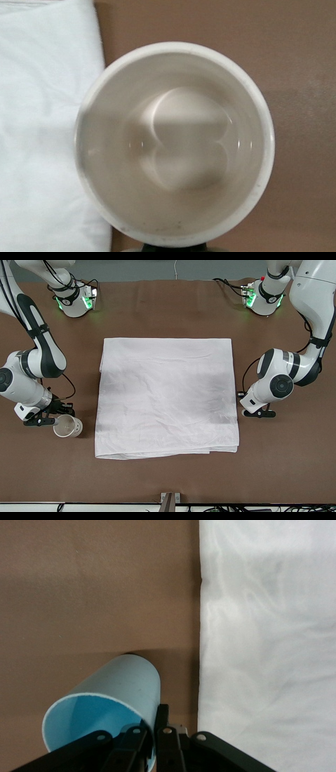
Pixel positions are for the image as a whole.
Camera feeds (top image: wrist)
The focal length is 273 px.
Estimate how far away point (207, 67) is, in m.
0.136
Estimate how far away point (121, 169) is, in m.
0.163
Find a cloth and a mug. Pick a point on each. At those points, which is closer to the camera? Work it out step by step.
Cloth: at (26, 128), depth ≈ 26.5 cm
Mug: at (172, 143), depth ≈ 19.8 cm
Depths: 19.8 < 26.5
Closer to the camera: mug
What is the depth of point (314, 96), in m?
0.233
